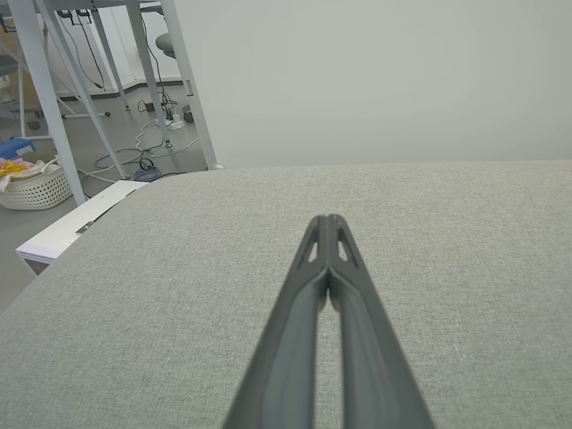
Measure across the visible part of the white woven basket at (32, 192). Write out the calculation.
Physical size ≈ 13.1 cm
Opposite edges: (25, 177), (40, 209)
Apparent size = √((40 - 25)² + (209 - 177)²) = 35 px
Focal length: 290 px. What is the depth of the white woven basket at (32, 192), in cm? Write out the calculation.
Distance = focal length × physical size / apparent size = 290 × 13.1 / 35 = 108.5 cm
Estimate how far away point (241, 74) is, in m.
0.634
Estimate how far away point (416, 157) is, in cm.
70.5
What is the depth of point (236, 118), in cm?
69.6
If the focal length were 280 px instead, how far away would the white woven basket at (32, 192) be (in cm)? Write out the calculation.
Distance = focal length × physical size / apparent size = 280 × 13.1 / 35 = 104.8 cm
